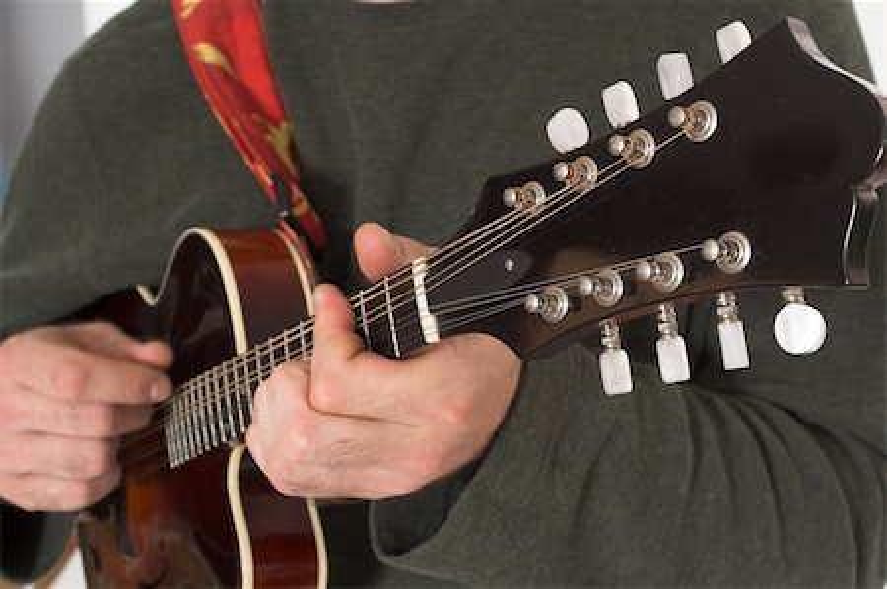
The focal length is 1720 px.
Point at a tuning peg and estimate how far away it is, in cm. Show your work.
Location: (614, 361)
Endpoints: (608, 322), (619, 392)
Span in pixels = √((619 − 608)² + (392 − 322)²) = 71 px
True span ≈ 2.5 cm
Depth = focal length × true span / span in pixels = 1720 × 2.5 / 71 = 60.6 cm
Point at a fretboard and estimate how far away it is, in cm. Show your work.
Location: (243, 373)
Endpoints: (164, 434), (422, 294)
Span in pixels = √((422 − 164)² + (434 − 294)²) = 294 px
True span ≈ 13.0 cm
Depth = focal length × true span / span in pixels = 1720 × 13.0 / 294 = 76.1 cm
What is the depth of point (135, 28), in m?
0.92
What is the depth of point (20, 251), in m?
0.95
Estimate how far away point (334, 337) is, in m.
0.66
